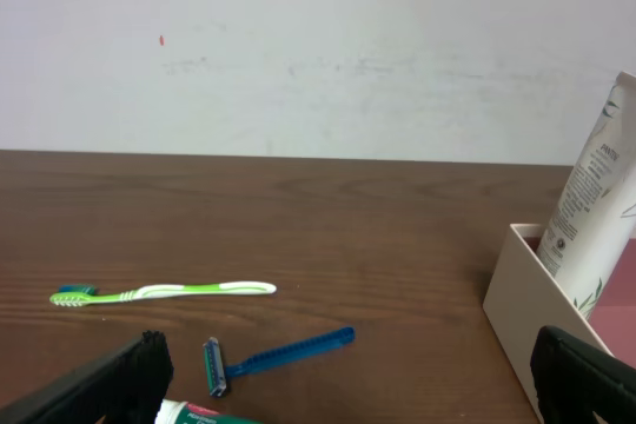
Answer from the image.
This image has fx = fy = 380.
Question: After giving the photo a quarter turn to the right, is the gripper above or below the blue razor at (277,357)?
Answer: Below

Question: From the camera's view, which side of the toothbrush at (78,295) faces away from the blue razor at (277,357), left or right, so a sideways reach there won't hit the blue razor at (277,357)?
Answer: Left

